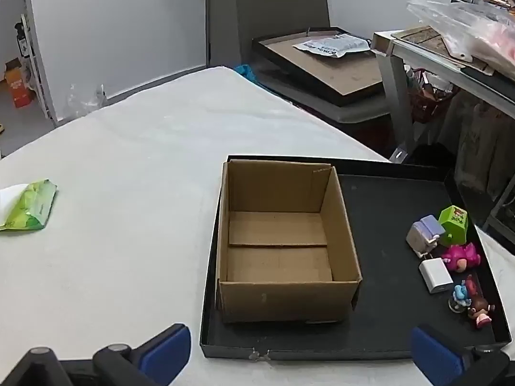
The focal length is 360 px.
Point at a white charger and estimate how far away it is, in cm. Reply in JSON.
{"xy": [438, 278], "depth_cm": 48.1}
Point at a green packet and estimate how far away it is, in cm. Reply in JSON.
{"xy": [30, 214], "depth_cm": 46.1}
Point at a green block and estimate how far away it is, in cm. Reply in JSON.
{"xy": [453, 218], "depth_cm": 52.0}
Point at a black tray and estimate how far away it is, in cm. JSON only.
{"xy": [384, 196], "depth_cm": 59.9}
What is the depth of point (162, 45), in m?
1.519
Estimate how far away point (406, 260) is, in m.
0.518
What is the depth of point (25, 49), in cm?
120.4
